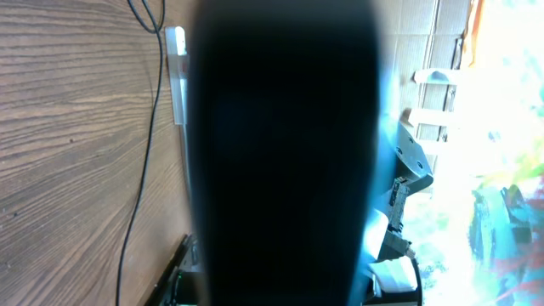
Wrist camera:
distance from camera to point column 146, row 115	48.6 cm
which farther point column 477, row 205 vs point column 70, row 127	point column 477, row 205
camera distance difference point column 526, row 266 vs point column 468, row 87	22.2 cm
